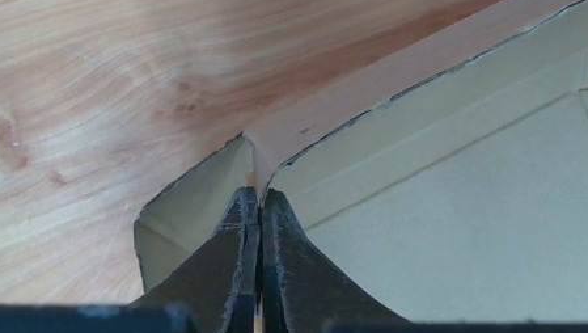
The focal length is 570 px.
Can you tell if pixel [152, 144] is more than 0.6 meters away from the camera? no
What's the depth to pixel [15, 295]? 0.280 meters
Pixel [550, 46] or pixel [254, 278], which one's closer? pixel [254, 278]
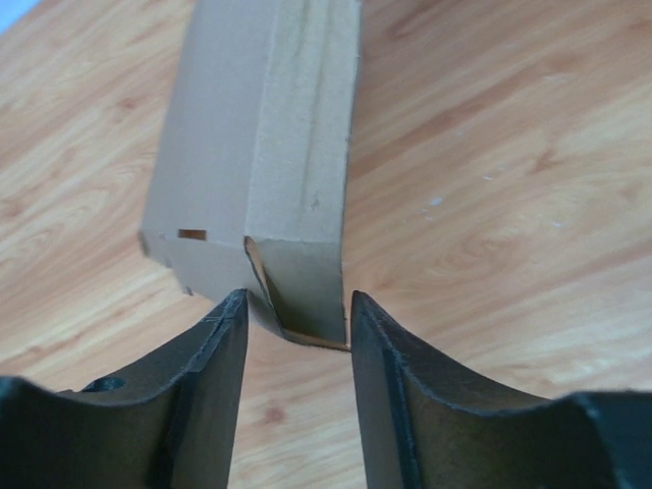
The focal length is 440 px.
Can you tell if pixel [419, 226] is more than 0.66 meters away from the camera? no
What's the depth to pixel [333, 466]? 0.306 meters
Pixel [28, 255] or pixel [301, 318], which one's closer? pixel [301, 318]
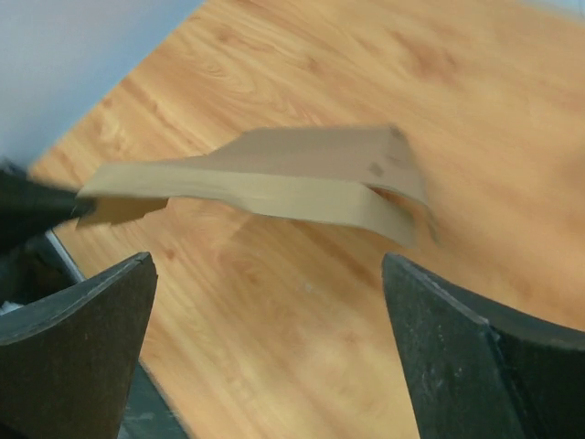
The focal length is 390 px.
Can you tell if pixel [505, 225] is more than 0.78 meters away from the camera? no
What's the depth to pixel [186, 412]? 0.441 meters
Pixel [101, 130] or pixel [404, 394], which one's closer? pixel [404, 394]
